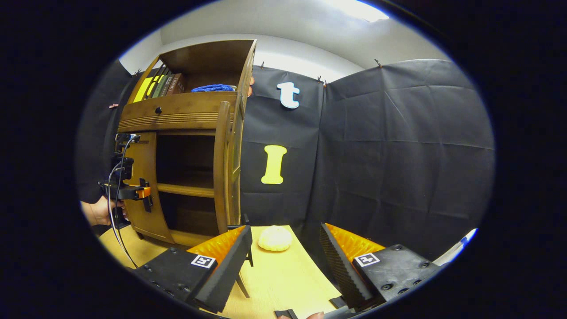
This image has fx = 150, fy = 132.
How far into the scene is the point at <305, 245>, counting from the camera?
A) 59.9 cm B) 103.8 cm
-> B
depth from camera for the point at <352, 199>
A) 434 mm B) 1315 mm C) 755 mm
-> C
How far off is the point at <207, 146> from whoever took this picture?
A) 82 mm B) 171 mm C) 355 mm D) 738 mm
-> D
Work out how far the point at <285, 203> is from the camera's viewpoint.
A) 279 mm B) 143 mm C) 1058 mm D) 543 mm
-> C
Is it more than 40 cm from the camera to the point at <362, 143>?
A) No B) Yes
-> B
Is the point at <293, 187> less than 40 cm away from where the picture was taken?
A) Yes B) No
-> B
